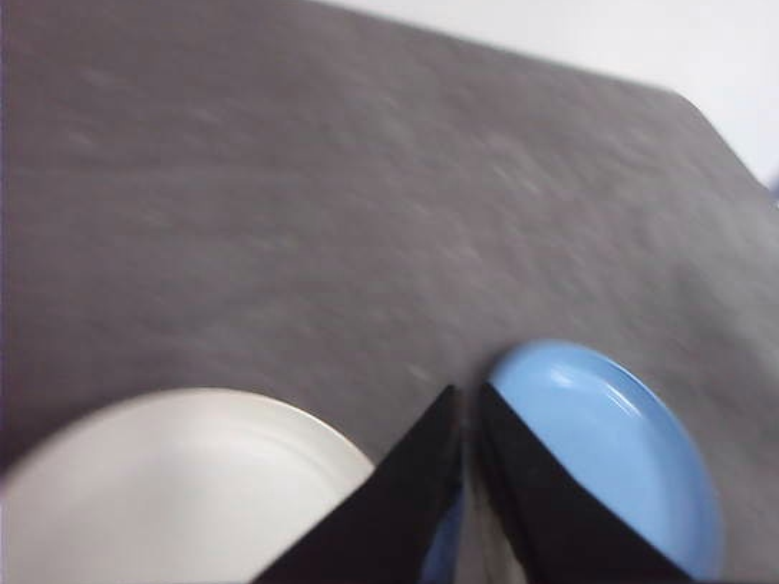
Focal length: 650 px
Rotate the picture 90 degrees anticlockwise: which edge, bottom or top, is the white plate @ (174, 487) now closer to?
bottom
When adding a border on one side to centre the white plate @ (174, 487), which side gets the border, right or left?
left
Which image half, left or right, should the arm drop a lid in so it is on the other side from the blue plate @ (594, 415)?
left
